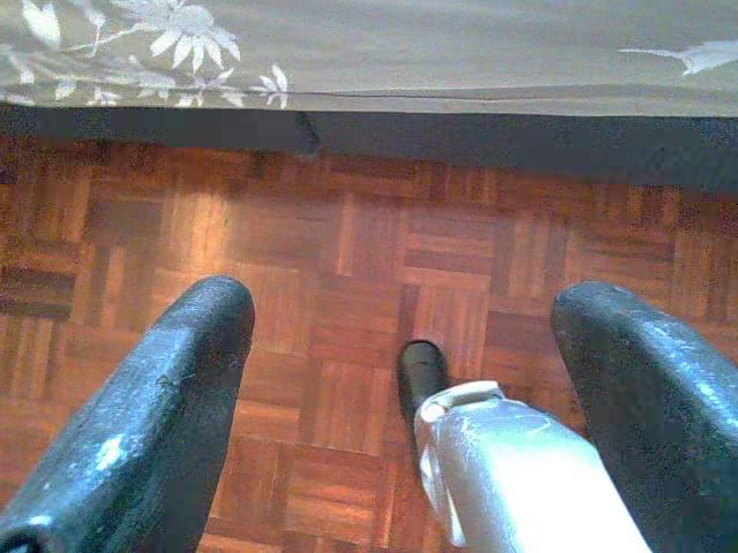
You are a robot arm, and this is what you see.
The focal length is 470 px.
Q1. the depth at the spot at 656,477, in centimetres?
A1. 6.9 centimetres

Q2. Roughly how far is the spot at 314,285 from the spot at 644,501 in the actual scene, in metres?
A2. 0.662 metres

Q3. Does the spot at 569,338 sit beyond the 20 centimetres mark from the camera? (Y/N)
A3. N

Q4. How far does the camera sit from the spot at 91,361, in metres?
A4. 0.736 metres

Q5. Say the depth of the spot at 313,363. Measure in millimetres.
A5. 713 millimetres

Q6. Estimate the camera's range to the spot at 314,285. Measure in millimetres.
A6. 720 millimetres

